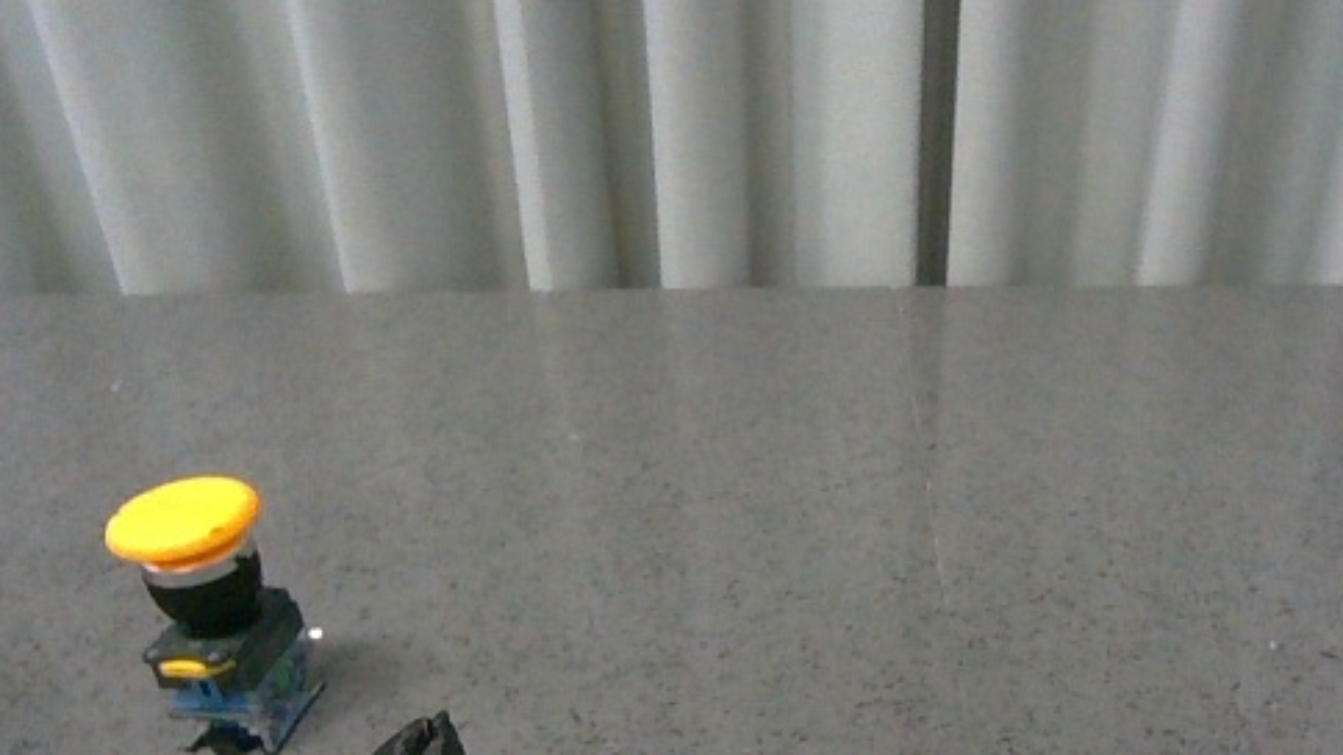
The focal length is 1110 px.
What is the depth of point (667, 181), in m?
0.68
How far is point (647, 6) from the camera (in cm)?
62.8
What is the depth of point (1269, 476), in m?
0.48
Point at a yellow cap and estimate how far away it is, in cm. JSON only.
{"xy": [184, 523], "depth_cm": 30.5}
